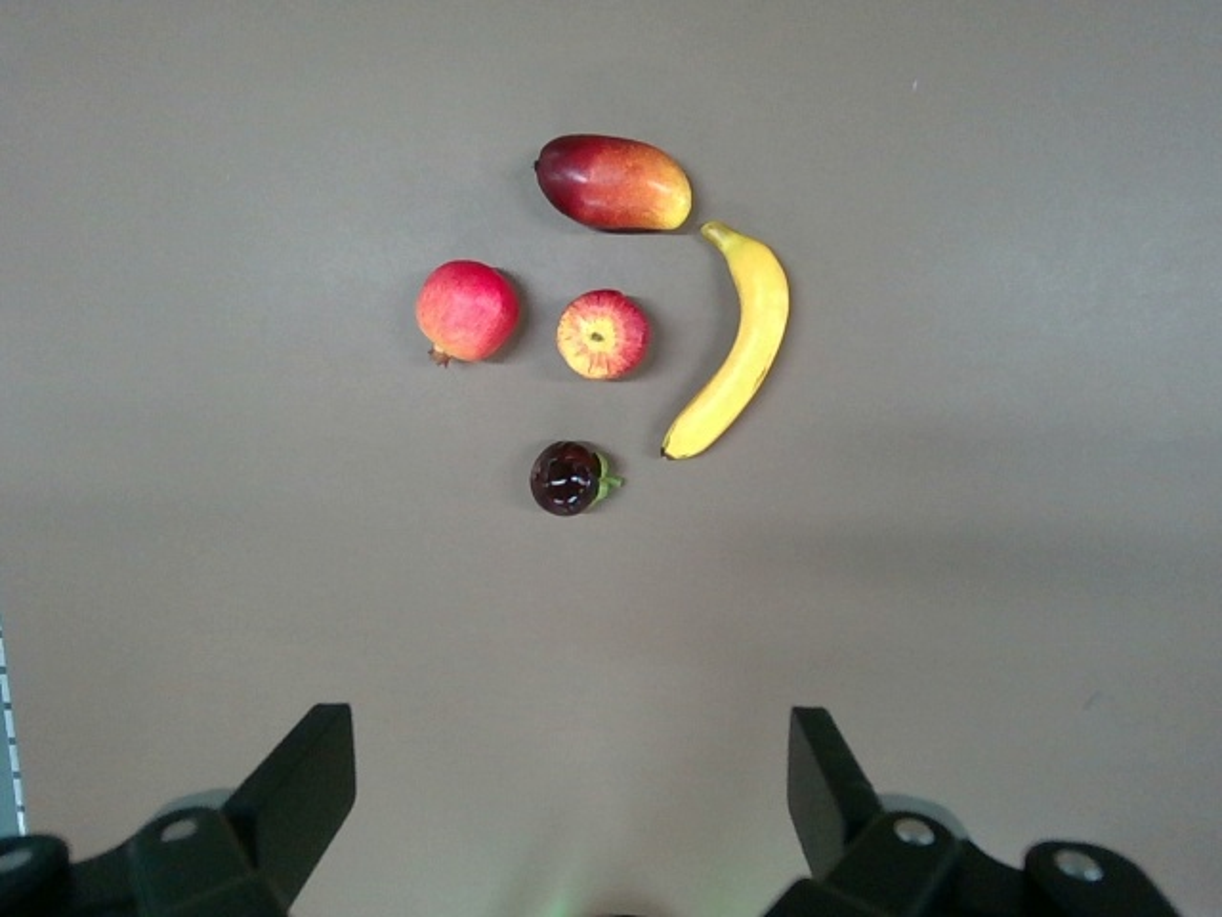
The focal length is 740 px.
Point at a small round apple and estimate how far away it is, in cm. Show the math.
Location: (604, 325)
Endpoints: (571, 367), (634, 303)
Apparent size = √((634 − 571)² + (367 − 303)²) = 90 px
True size ≈ 6.8 cm
Distance from the camera = focal length × true size / apparent size = 740 × 6.8 / 90 = 55.9 cm
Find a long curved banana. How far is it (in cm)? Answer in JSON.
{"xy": [760, 285], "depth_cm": 56.8}
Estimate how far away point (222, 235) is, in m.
0.648
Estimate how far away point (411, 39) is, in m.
0.600
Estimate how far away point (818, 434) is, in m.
0.619
